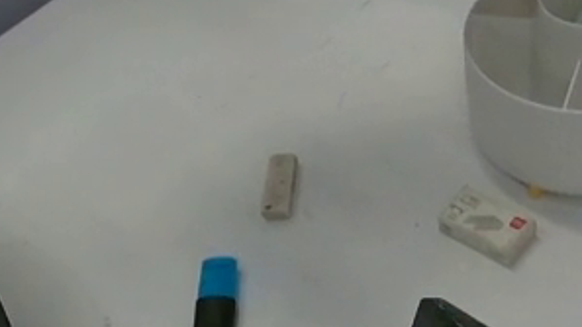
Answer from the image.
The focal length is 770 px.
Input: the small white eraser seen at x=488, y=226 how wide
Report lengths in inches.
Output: About 1.4 inches
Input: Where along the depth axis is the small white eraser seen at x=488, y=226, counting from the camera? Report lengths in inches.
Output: About 19.1 inches
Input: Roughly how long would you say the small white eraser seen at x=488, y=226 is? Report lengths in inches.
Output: About 2.2 inches
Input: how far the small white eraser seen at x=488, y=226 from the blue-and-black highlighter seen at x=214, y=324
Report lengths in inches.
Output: About 7.3 inches
